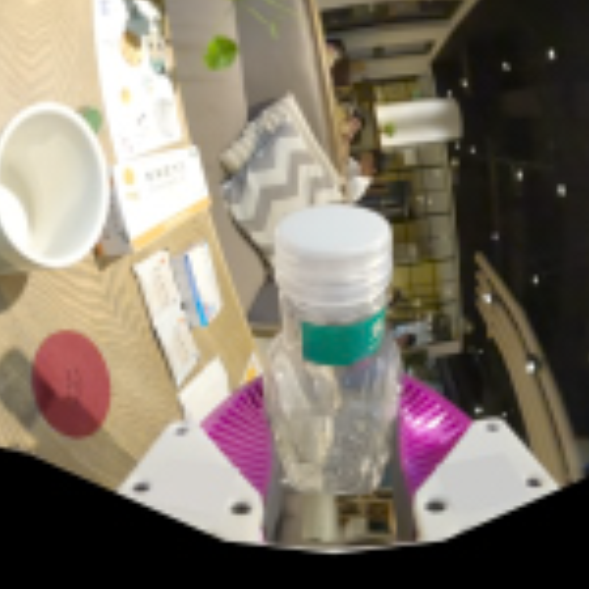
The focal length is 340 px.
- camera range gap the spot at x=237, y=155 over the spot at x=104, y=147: 30.2 in
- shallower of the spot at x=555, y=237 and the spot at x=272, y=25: The spot at x=272, y=25
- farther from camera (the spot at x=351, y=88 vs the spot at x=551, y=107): The spot at x=351, y=88
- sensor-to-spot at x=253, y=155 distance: 42.3 in
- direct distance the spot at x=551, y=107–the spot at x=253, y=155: 124.7 in
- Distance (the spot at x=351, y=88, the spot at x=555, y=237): 117.7 in
